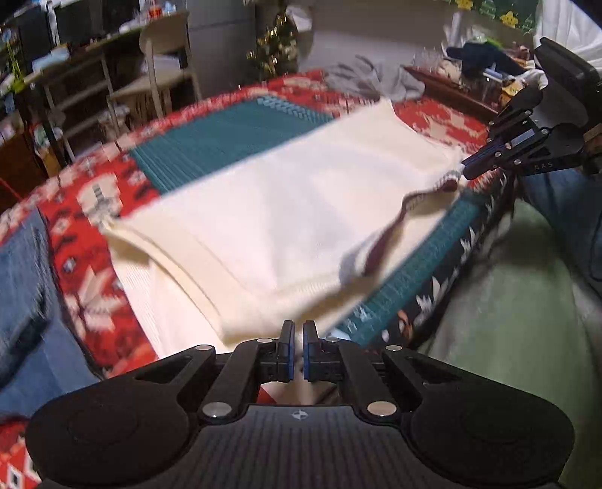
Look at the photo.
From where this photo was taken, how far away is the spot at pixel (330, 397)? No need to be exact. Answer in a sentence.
It's about 17 cm away.
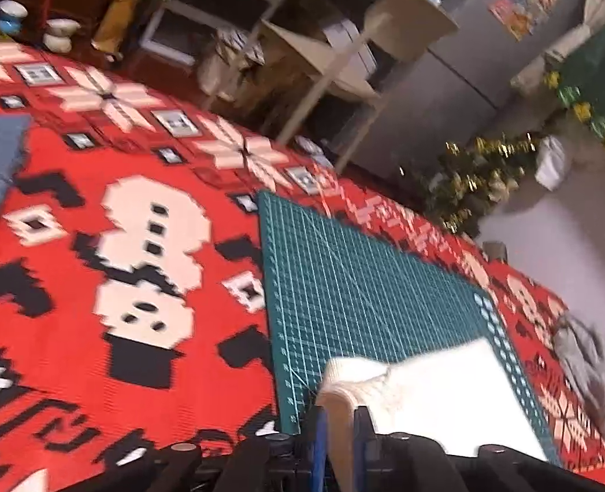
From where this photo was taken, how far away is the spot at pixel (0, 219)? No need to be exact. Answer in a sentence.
It's about 18 cm away.
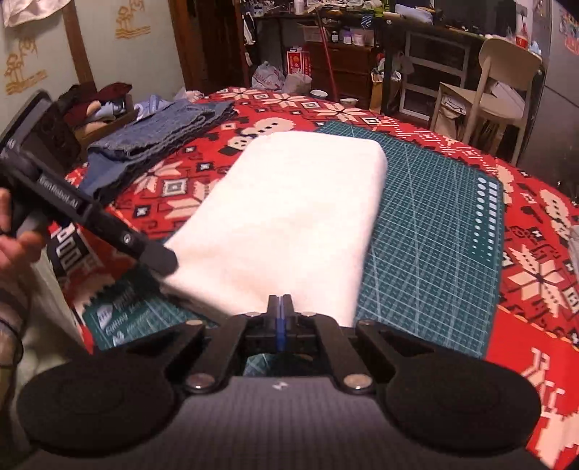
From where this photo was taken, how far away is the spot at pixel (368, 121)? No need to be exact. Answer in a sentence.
It's about 42 cm away.
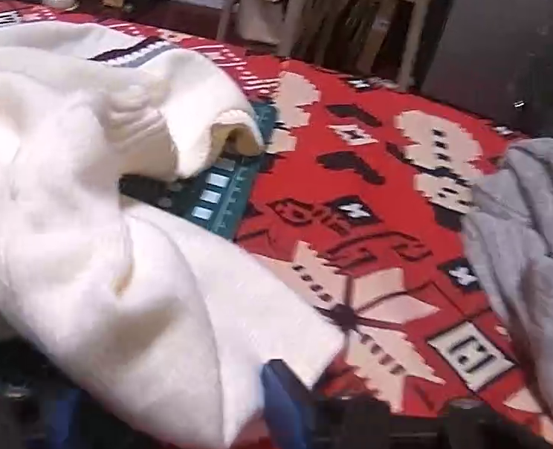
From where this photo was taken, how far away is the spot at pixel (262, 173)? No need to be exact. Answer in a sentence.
It's about 30 cm away.
